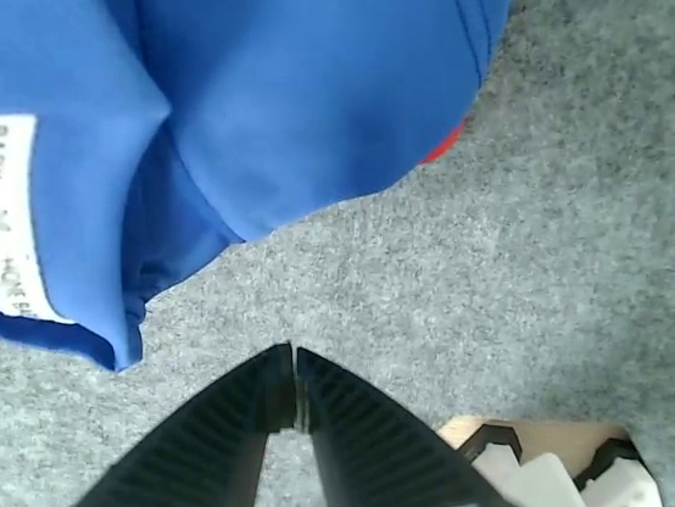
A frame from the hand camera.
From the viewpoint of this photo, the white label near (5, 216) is 10 centimeters away.
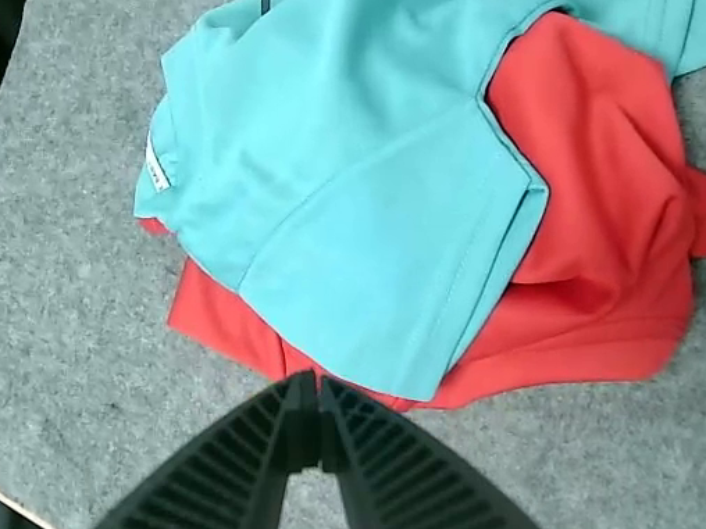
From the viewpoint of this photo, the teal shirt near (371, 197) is 25 centimeters away.
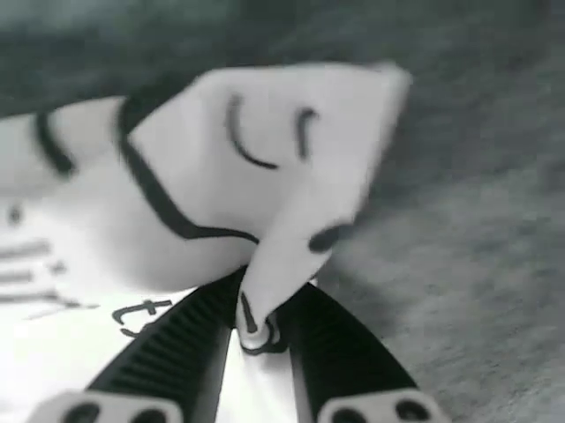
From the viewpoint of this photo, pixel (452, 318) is 15 centimeters away.
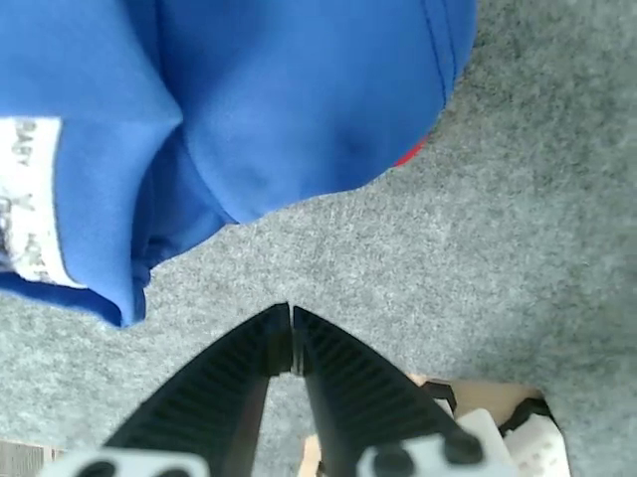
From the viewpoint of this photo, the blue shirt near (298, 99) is 12 centimeters away.
